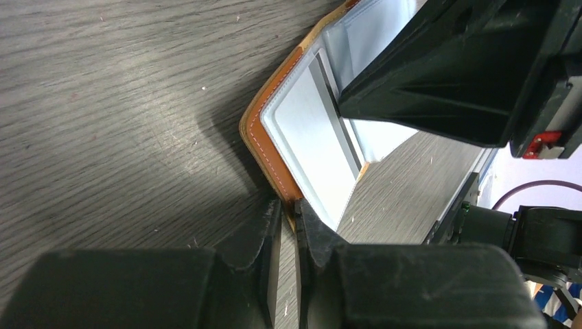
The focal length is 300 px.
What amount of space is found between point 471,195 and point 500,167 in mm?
274

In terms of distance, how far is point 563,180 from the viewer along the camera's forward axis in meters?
0.58

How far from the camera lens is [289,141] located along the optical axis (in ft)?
0.44

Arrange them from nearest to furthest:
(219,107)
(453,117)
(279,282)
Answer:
(219,107), (453,117), (279,282)

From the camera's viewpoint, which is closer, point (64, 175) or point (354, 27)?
point (64, 175)

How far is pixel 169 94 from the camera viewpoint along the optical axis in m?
0.10

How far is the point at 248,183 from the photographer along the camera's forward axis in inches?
5.42

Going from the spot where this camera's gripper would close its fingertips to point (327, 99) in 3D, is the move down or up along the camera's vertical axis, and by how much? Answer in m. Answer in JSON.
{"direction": "up", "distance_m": 0.053}

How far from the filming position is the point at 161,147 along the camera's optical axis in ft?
0.35

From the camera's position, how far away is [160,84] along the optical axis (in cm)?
10.2

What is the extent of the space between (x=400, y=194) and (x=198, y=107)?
0.711ft

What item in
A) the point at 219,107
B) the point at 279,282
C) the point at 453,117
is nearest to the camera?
the point at 219,107

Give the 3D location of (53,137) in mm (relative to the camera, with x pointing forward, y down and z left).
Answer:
(83, -8, 67)

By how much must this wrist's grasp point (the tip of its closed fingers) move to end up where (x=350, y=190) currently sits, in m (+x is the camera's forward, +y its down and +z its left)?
(0.036, -0.002, -0.040)

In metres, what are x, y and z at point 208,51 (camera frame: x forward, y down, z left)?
(0.112, -0.044, 0.031)

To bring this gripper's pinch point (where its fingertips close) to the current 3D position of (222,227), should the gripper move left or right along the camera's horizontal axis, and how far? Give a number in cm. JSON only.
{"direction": "left", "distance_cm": 2.8}

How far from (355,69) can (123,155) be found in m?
0.13

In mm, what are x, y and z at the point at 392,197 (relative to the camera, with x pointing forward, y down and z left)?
(261, 28, -90)

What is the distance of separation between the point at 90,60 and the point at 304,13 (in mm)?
99

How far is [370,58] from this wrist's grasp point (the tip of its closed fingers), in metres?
0.10

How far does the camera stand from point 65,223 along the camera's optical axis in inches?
3.46

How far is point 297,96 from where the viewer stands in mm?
137

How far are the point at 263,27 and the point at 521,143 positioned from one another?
0.12 metres

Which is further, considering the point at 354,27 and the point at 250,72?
the point at 354,27

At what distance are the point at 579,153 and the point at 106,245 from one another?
0.76m

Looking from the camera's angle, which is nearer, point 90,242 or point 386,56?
point 90,242

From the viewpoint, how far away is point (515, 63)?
0.356ft
